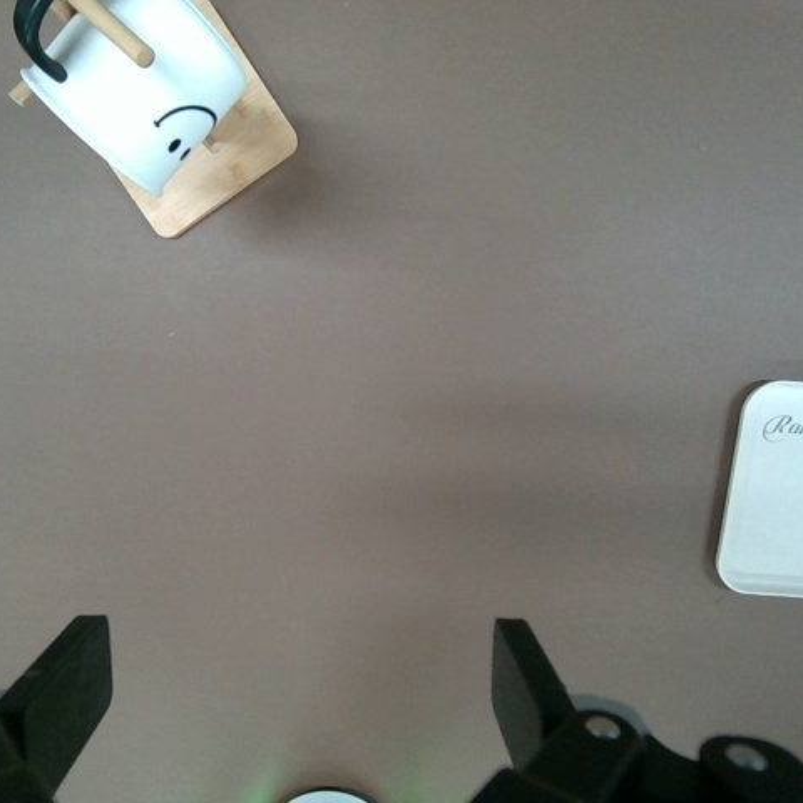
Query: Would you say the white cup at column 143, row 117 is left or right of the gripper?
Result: left
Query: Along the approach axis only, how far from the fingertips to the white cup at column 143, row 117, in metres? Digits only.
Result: 0.193
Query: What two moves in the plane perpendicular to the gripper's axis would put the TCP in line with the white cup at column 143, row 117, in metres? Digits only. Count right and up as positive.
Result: [-0.095, 0.199]
